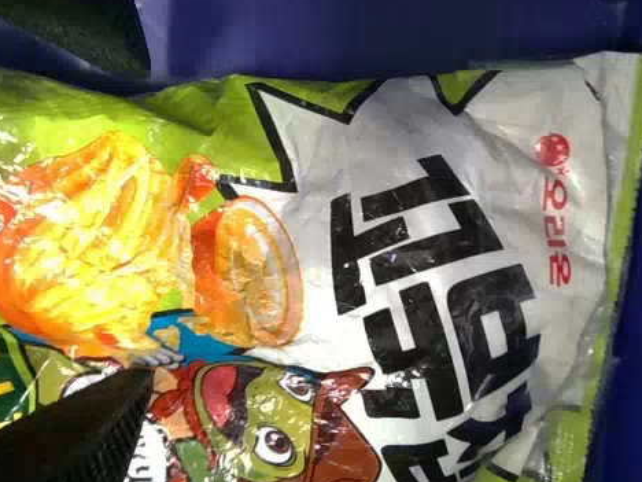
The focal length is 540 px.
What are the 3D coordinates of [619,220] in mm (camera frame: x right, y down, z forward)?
(92, -6, 159)

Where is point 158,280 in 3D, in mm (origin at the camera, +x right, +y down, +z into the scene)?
(-48, 12, 166)

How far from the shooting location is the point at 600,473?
7.65 inches

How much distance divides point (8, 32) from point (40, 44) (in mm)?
11

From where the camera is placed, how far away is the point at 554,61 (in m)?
0.166

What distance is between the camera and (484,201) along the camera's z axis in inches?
6.11

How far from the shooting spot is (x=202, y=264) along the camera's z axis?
166 millimetres

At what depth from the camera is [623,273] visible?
165 mm

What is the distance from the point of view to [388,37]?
178 mm

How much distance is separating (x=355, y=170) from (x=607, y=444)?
136mm

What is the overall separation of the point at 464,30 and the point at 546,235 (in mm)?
74

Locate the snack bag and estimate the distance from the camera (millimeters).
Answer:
(325, 210), 162 millimeters

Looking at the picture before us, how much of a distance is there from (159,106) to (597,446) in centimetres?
19.6

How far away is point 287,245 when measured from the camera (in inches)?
6.42

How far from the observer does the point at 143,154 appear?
0.165 m
